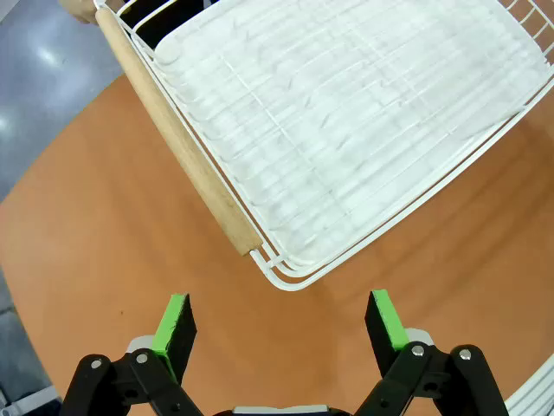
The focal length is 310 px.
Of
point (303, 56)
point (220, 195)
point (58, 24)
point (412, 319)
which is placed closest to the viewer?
point (220, 195)

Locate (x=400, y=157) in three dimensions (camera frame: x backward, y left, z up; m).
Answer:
(-0.285, -0.120, 0.054)

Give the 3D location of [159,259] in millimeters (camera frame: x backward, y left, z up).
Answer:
(-309, 121, -49)

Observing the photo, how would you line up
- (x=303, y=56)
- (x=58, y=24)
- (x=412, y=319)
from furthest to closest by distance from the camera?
1. (x=58, y=24)
2. (x=303, y=56)
3. (x=412, y=319)

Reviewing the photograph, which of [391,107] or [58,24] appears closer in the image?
[391,107]

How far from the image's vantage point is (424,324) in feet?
0.874

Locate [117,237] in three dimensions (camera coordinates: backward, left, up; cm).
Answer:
(-31.9, 17.7, -2.7)

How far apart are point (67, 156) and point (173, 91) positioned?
17.0 centimetres

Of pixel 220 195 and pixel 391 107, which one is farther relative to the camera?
pixel 391 107

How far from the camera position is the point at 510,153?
0.897 feet

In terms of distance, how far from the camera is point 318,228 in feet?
0.932

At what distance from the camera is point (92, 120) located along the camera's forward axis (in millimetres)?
341

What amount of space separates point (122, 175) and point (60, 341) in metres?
0.235

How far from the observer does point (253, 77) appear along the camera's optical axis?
0.313 m

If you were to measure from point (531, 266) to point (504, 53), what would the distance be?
25.9 cm

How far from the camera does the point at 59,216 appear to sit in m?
0.334

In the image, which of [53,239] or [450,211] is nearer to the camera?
[450,211]

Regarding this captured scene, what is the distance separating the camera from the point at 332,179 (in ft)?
0.954

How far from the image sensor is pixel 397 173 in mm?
284

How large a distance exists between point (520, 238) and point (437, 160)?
0.129 m

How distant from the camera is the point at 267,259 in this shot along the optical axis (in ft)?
0.964

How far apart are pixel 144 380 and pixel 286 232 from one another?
0.212 meters

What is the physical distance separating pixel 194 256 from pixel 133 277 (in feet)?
0.254
